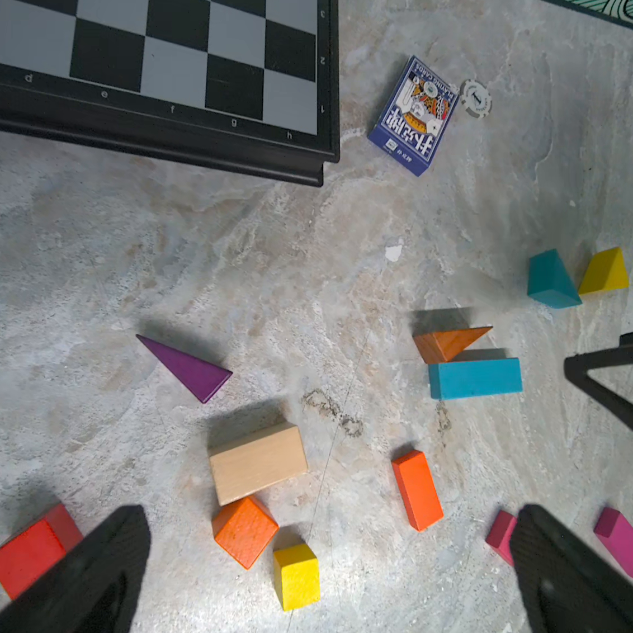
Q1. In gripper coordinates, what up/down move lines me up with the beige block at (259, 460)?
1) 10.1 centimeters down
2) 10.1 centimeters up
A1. 1

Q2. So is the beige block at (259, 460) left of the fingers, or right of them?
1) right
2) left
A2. 2

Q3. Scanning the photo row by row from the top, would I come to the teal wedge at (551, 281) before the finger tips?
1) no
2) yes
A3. 2

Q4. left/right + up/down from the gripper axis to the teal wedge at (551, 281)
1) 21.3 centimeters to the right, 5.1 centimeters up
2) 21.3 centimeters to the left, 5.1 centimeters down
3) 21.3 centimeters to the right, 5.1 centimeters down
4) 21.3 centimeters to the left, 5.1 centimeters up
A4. 3

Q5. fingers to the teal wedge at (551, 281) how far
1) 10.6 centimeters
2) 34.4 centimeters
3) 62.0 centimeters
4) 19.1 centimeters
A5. 2

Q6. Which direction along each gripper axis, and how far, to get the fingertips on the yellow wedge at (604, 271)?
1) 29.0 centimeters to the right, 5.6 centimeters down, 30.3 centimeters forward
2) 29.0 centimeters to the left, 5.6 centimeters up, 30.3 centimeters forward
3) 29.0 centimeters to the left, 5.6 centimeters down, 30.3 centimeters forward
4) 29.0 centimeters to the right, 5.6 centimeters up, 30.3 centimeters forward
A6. 1

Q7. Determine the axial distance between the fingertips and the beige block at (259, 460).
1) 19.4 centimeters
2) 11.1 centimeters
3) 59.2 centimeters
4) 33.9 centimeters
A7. 2

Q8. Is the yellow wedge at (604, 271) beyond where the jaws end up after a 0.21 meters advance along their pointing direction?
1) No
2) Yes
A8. 2

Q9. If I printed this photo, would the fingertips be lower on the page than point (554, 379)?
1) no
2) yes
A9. 2

